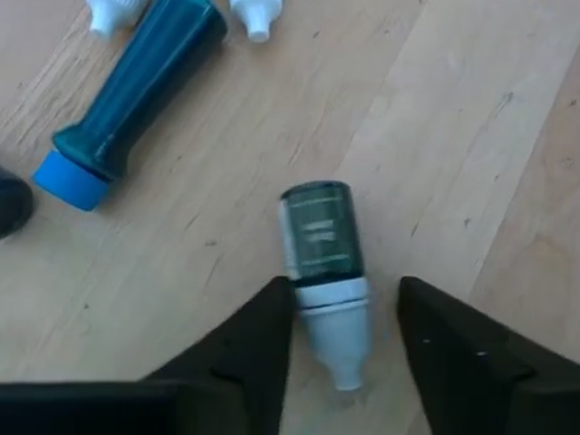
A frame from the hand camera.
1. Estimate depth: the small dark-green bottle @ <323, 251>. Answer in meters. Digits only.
0.091
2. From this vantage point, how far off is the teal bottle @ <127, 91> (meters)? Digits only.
0.098
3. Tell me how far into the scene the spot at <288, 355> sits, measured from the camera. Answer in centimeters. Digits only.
9.2
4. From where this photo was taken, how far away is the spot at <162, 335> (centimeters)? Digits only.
10.6
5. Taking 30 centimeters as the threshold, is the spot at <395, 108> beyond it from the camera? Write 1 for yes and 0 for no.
0
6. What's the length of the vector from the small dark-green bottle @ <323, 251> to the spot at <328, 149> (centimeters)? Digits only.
3.1
